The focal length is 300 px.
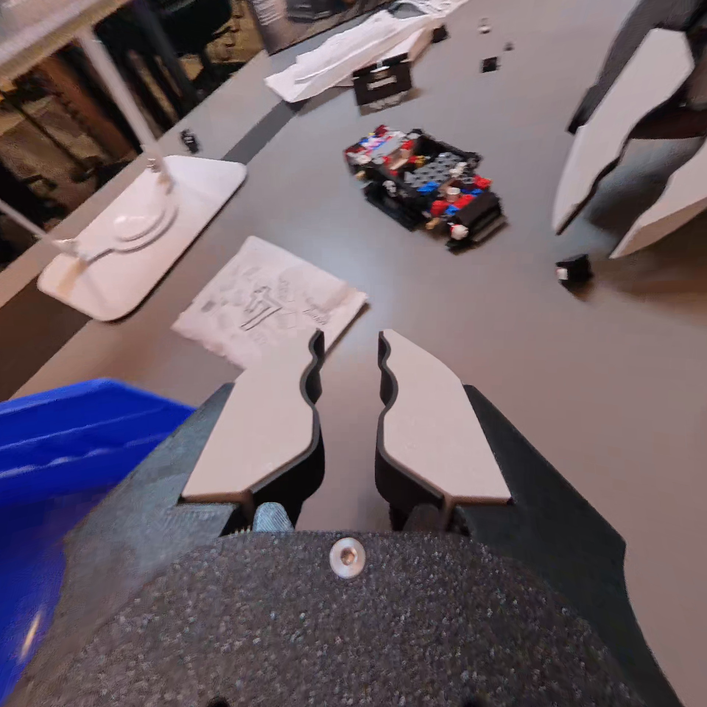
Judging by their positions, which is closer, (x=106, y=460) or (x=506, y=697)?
(x=506, y=697)

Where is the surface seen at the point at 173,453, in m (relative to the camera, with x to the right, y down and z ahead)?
(-0.042, 0.024, 0.070)

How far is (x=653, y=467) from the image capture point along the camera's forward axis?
0.15m

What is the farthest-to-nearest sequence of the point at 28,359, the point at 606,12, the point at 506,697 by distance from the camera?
the point at 606,12, the point at 28,359, the point at 506,697

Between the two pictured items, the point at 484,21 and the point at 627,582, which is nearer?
the point at 627,582

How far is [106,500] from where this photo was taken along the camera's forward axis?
6.0 centimetres

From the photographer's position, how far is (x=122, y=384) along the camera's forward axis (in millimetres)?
118

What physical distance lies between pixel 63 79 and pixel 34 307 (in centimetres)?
184.4

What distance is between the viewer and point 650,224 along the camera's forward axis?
6.22 inches

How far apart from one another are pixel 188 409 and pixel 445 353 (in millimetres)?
153

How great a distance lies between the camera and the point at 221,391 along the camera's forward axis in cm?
8.9

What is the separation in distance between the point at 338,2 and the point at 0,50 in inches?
18.19

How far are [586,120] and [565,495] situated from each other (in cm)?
20.7

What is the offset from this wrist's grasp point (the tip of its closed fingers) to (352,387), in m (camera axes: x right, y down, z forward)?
(0.000, 0.033, 0.057)

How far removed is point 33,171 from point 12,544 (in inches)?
134.55

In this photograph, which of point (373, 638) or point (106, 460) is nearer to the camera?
point (373, 638)

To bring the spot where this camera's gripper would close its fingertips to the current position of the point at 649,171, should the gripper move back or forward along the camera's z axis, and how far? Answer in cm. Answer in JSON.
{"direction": "forward", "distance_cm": 7.8}

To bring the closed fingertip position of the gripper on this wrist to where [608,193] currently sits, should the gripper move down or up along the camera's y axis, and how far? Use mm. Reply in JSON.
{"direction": "up", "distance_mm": 110}

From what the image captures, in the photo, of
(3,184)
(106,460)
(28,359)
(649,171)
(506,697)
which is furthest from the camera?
(3,184)

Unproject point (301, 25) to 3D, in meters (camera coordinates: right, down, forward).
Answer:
(-0.079, -0.495, 0.447)

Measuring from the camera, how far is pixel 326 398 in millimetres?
201

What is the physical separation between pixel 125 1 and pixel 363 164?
214 mm

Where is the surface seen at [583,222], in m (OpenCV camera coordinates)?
(0.167, -0.095, 0.215)

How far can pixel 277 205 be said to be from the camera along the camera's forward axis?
303 millimetres

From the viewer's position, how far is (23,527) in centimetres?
20.5

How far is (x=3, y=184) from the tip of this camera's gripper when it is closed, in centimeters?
251.0

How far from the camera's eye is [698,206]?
14.8cm
